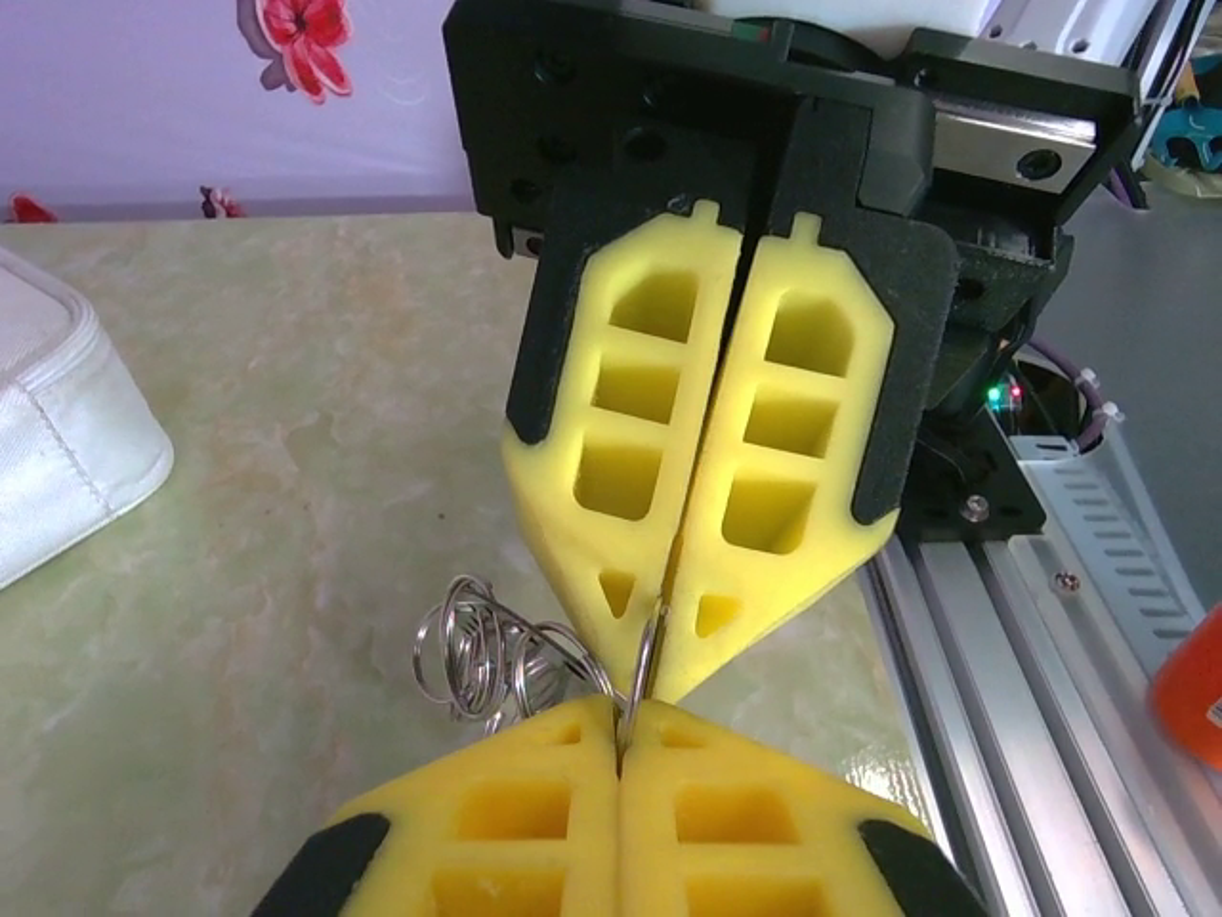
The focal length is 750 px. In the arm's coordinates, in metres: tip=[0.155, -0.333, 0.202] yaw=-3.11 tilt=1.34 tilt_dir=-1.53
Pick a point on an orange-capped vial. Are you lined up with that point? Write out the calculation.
Orange-capped vial: at (1186, 692)
Where the gripper would land if lowered vertically: (619, 692)
Error right in the image ≈ 0.199 m
Error up in the image ≈ 0.097 m
Image right, in the arm's axes = (cos(yaw), sin(yaw)) = (cos(-3.11), sin(-3.11)) = (-1.000, -0.032)
Image up, in the arm's axes = (-sin(yaw), cos(yaw)) = (0.032, -1.000)
Move = error right × image right + error up × image up = 0.199 × (-1.000, -0.032) + 0.097 × (0.032, -1.000) = (-0.196, -0.103) m
Goal = tip + move = (0.155, -0.333) + (-0.196, -0.103) = (-0.041, -0.436) m
Length of the move = √((-0.196)² + (-0.103)²) = 0.221 m
Lined up (within 0.02 m)? 0.221 ≥ 0.02, so no
